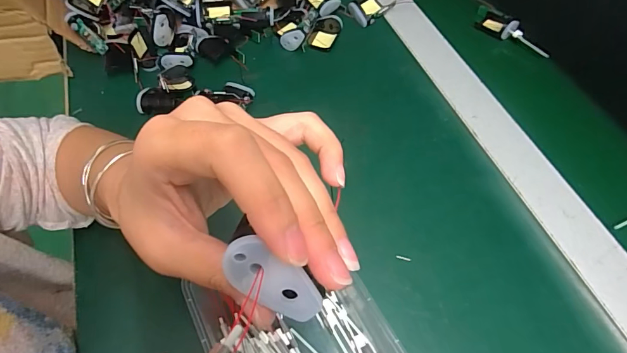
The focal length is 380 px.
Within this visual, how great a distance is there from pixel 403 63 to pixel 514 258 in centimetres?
24.4

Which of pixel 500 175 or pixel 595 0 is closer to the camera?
pixel 500 175

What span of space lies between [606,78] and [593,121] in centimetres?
31.8

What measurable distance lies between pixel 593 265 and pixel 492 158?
0.120m

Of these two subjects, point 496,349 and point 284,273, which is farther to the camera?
point 496,349

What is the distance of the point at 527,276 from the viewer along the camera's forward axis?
32.2 centimetres

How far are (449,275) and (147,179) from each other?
268 mm

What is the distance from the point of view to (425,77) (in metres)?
0.441

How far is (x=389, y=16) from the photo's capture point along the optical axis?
484 mm

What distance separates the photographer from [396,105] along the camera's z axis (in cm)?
41.7

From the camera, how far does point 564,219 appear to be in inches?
13.58

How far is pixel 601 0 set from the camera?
25.61 inches

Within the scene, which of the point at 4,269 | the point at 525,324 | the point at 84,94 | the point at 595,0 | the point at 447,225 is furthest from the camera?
the point at 595,0

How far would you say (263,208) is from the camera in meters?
0.110

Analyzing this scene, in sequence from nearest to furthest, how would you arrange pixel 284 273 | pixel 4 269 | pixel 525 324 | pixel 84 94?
pixel 284 273 → pixel 4 269 → pixel 525 324 → pixel 84 94

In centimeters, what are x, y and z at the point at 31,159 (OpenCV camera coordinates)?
(-20.3, -1.2, 26.9)

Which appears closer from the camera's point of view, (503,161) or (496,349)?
(496,349)

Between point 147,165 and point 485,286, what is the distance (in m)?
0.289

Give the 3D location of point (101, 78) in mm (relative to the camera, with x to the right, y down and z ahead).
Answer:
(-252, -116, 443)

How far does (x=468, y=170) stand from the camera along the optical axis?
0.375m

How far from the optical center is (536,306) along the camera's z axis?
31.1 cm

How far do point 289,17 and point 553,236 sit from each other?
37.3cm

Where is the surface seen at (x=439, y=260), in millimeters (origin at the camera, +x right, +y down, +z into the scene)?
(107, 71, 331)
